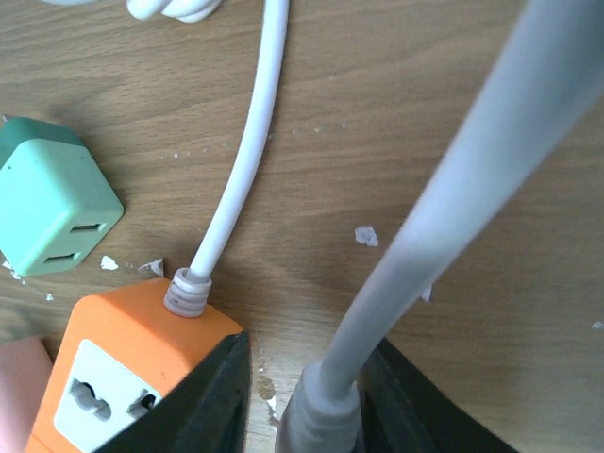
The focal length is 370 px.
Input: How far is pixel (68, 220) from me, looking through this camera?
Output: 4.9 inches
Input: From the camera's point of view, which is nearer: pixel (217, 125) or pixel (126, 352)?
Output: pixel (126, 352)
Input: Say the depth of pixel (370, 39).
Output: 4.3 inches
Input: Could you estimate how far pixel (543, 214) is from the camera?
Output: 3.8 inches
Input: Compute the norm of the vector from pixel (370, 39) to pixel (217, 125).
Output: 2.3 inches
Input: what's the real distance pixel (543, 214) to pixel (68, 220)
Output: 5.7 inches
